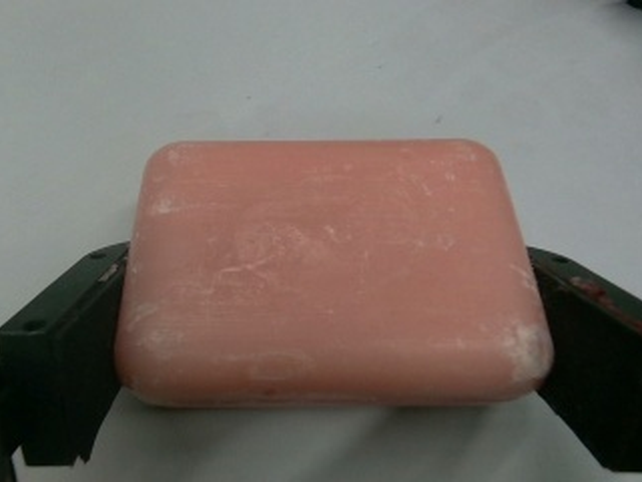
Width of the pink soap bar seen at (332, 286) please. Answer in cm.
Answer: around 4.7 centimeters
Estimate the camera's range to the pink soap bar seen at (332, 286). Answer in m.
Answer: around 0.071 meters
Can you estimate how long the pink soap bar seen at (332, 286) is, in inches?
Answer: around 2.7 inches
